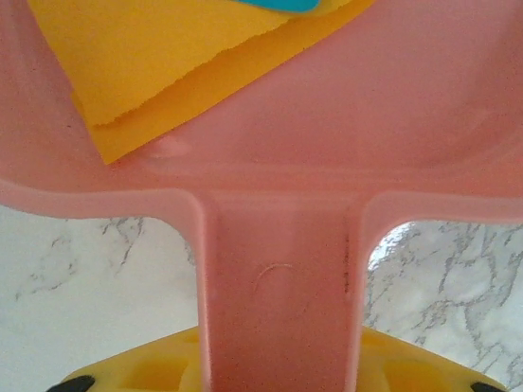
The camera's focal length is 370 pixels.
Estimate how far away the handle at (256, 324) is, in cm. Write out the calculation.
Actual span: about 2.5 cm
Endpoints: (200, 324), (361, 324)
Span in the image = 361 - 200 = 161 px
Distance = focal length * actual span / span in the image = 370 * 2.5 / 161 = 5.7 cm
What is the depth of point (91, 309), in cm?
13.8
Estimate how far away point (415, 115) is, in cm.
8.7
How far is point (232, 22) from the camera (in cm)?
8.0
